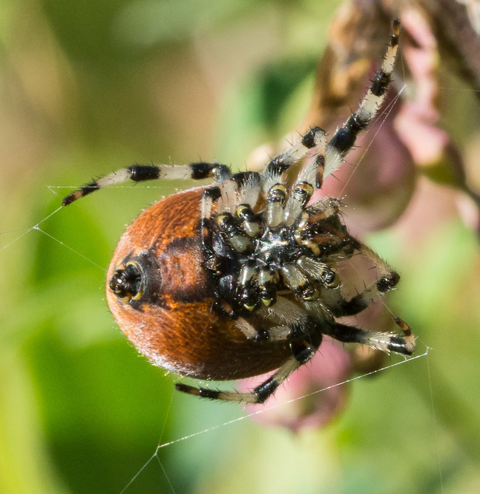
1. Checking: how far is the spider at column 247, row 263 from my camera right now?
It's roughly 5.9 cm from the lens.
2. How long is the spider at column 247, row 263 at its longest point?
It's 2.7 cm long.
